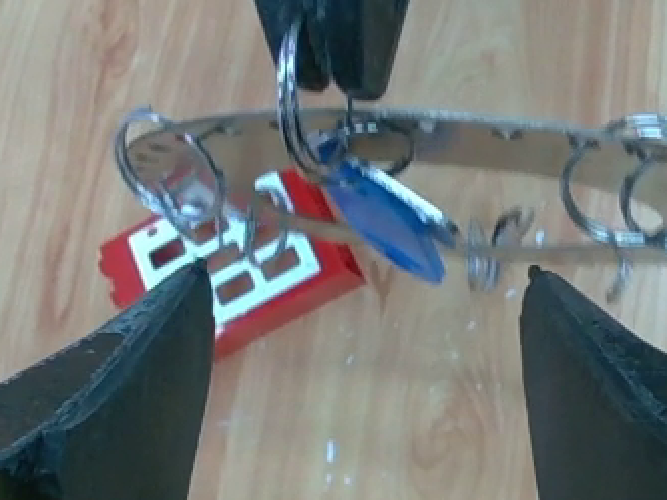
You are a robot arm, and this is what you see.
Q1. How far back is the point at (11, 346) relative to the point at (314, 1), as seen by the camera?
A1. My estimate is 323 mm.

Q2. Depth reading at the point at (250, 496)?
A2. Around 380 mm.

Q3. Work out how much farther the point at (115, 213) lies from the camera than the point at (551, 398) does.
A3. 306 mm farther.

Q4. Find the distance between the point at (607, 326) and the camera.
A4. 118 mm.

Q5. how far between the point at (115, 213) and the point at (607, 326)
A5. I get 341 mm.

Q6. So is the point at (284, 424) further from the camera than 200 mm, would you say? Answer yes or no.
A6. Yes

